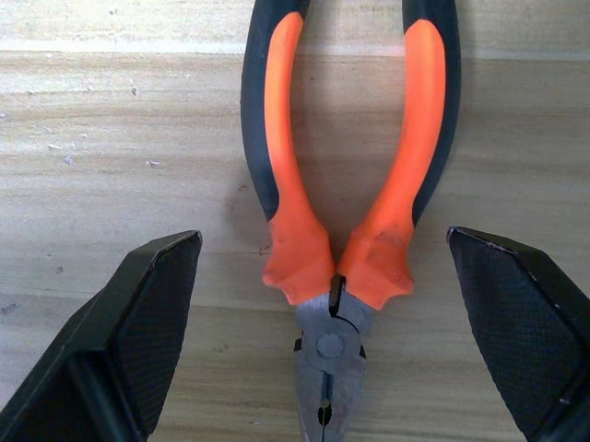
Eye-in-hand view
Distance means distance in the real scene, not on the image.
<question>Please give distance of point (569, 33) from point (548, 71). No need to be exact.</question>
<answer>Around 0.01 metres.</answer>
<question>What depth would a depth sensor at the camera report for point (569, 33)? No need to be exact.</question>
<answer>Around 0.10 metres.</answer>
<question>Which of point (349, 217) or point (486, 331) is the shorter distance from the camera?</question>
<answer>Point (486, 331).</answer>
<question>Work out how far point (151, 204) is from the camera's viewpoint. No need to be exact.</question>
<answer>Around 0.12 metres.</answer>
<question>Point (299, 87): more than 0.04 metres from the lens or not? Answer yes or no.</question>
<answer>Yes.</answer>
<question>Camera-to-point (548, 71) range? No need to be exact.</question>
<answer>Around 0.10 metres.</answer>
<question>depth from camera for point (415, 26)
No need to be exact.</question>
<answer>Around 0.09 metres.</answer>
